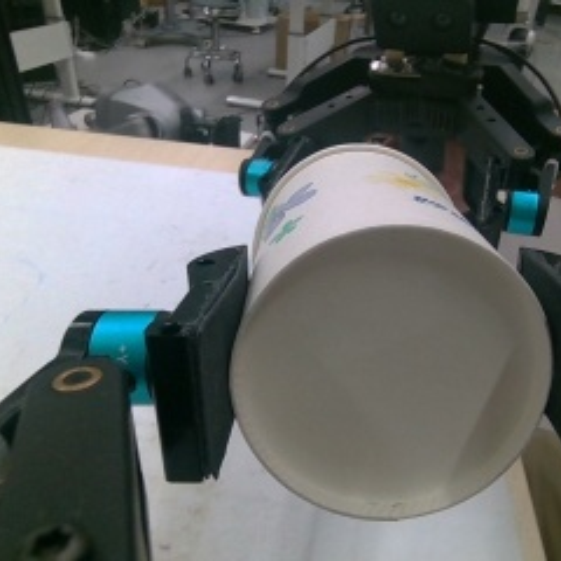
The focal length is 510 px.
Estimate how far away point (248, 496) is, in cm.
23.4
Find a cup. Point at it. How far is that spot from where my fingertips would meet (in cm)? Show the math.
Where the fingertips would meet: at (380, 313), depth ≈ 11.4 cm
Cup: at (389, 368), depth ≈ 8.1 cm
Ahead = object depth - fingertip depth = 8.1 - 11.4 = -3.3 cm
Right of the fingertips ≈ -0.1 cm
Down from the fingertips ≈ 0.7 cm
Total distance = sqrt(ahead^2 + right^2 + down^2) = sqrt((-3.3)^2 + (-0.1)^2 + 0.7^2) = 3.4 cm
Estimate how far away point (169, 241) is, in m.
0.406
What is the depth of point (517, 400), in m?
0.082
